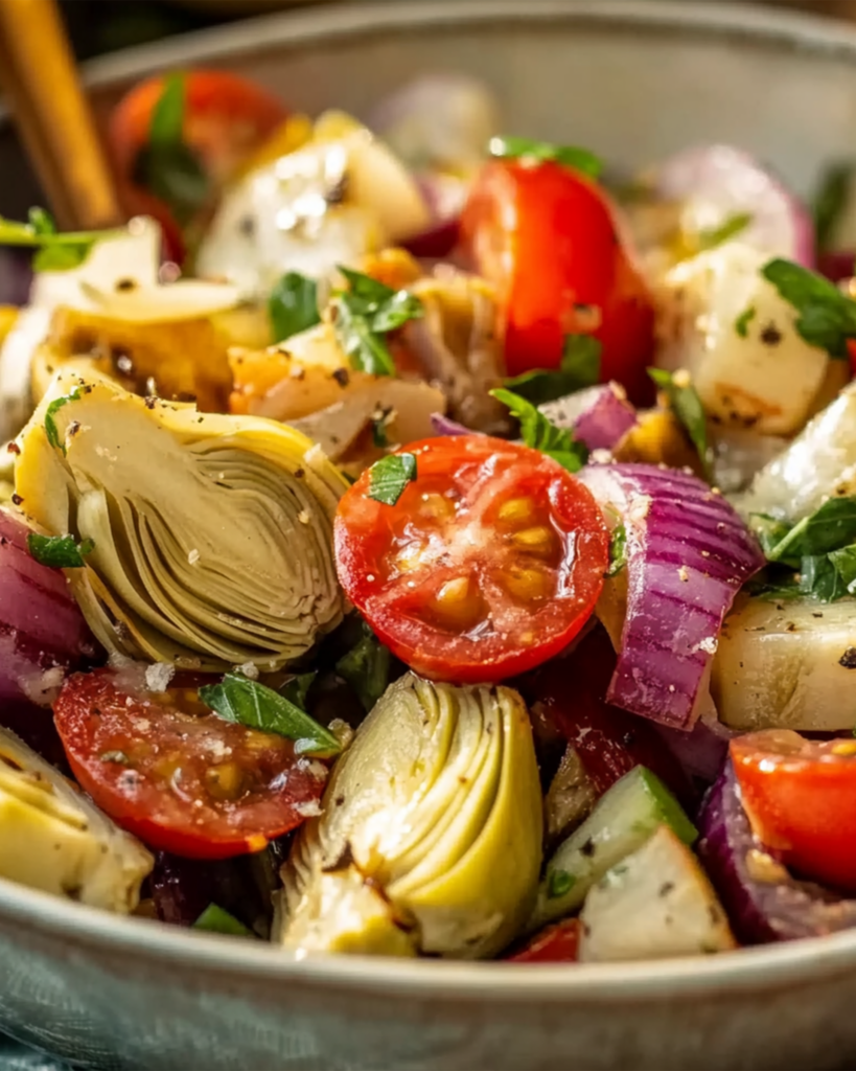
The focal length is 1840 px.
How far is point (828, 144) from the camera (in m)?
0.290
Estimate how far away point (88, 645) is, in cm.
19.0
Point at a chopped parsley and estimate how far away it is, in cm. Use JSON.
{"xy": [545, 433], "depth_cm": 20.6}
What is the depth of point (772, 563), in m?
0.199
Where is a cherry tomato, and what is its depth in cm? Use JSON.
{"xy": [475, 560], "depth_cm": 18.6}
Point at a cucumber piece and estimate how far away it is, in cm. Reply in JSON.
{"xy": [606, 841], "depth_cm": 17.7}
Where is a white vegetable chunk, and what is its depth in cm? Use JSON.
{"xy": [733, 358], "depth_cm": 22.0}
